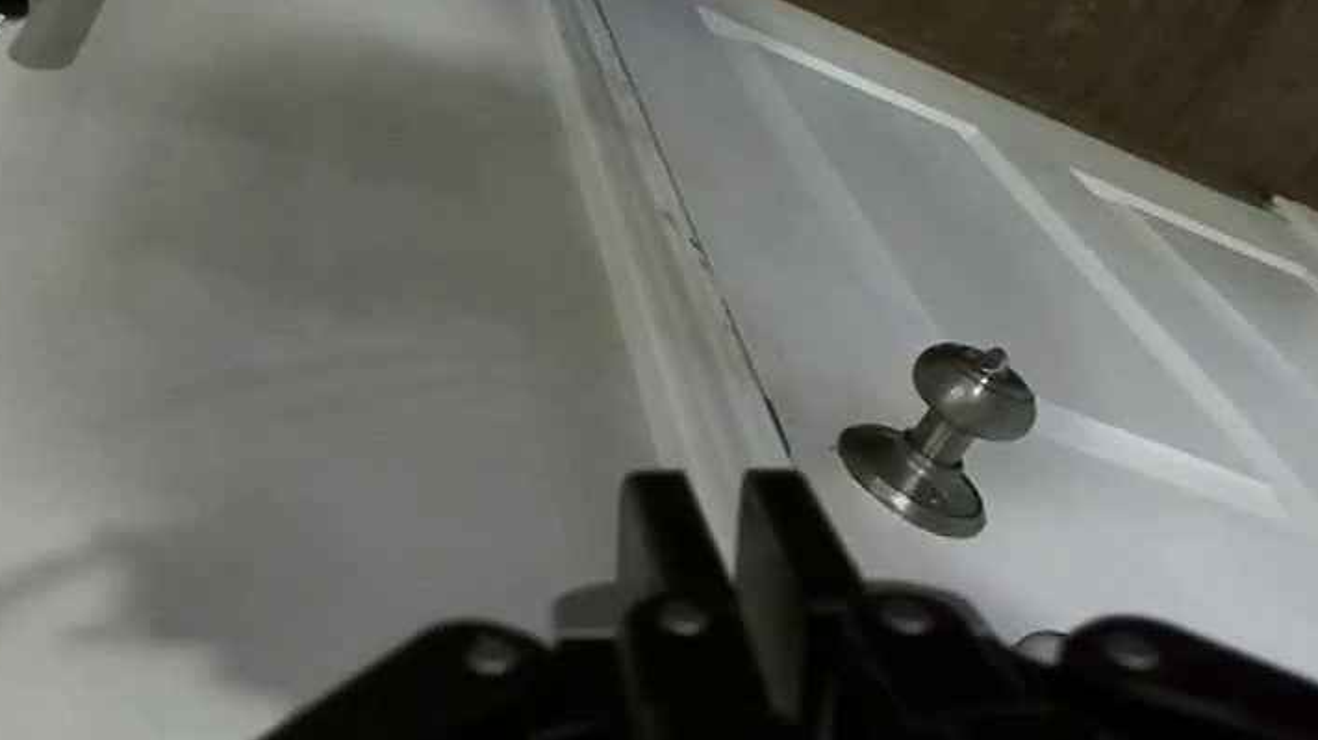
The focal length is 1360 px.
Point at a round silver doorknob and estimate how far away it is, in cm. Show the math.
Position in the image: (938, 444)
Edge pixels: (887, 505), (1018, 374)
Size in pixels = √((1018 − 887)² + (505 − 374)²) = 185 px
Real size ≈ 7.4 cm
Distance from the camera = focal length × real size ÷ size in pixels = 1360 × 7.4 ÷ 185 = 54.4 cm
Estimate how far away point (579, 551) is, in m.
0.42
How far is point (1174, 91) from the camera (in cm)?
154.5
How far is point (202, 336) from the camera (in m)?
0.44
